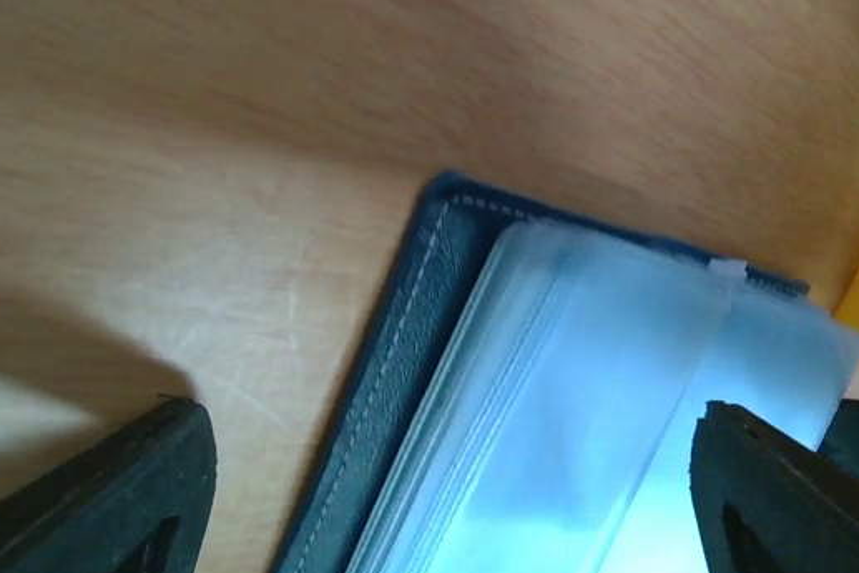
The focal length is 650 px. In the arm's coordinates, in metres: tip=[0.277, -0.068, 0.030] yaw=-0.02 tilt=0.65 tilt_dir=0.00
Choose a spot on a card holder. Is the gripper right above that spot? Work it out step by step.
Card holder: pixel (461, 216)
Spot straight below the gripper: (375, 361)
Gap right in the image ≈ 0.018 m
Gap up in the image ≈ 0.022 m
Image right, in the arm's axes = (cos(yaw), sin(yaw)) = (cos(-0.02), sin(-0.02)) = (1.000, -0.020)
Image up, in the arm's axes = (-sin(yaw), cos(yaw)) = (0.020, 1.000)
Move = gap right · image right + gap up · image up = 0.018 · (1.000, -0.020) + 0.022 · (0.020, 1.000) = (0.018, 0.022) m
Goal = tip + move = (0.277, -0.068) + (0.018, 0.022) = (0.295, -0.046) m
Distance to move = √(0.018² + 0.022²) = 0.028 m
Lined up (within 0.02 m)? 0.028 ≥ 0.02, so no
